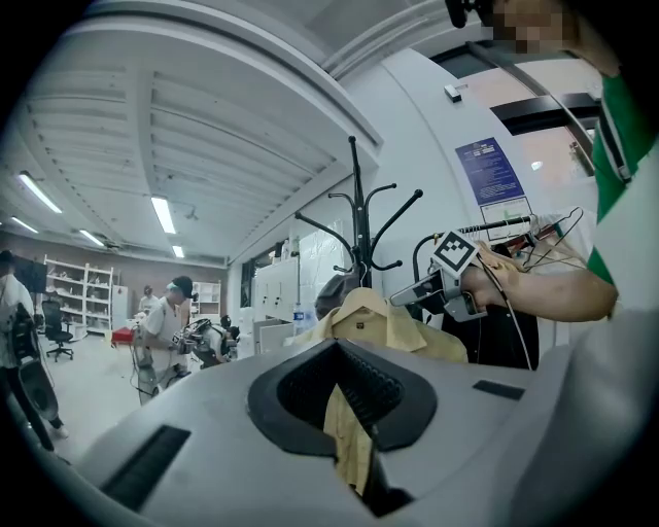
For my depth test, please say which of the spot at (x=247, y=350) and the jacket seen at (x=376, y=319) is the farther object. spot at (x=247, y=350)
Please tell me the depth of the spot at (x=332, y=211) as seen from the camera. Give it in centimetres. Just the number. 157.0
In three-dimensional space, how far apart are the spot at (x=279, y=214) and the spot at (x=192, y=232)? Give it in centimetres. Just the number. 234.0
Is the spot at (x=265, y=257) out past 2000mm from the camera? yes
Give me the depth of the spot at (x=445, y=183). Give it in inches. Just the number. 31.8
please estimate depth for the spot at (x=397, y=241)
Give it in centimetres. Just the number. 102.7
